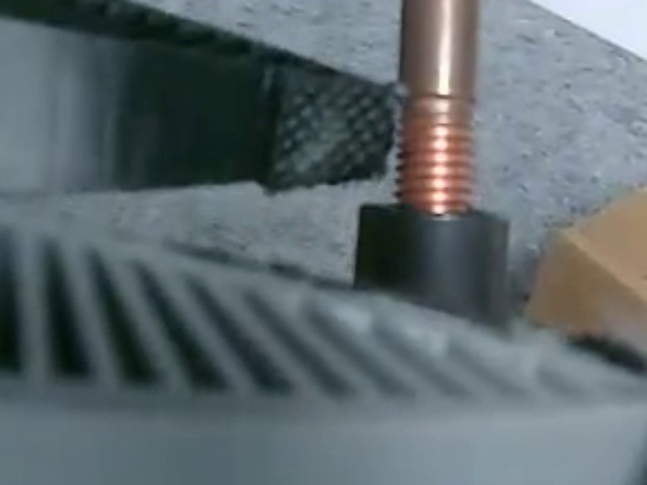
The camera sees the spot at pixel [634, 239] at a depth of thirty centimetres.
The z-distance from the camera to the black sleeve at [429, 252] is eleven centimetres.
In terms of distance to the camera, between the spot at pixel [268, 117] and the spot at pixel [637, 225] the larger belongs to the spot at pixel [637, 225].
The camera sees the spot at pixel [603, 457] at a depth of seven centimetres.
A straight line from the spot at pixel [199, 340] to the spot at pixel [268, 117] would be six centimetres long.
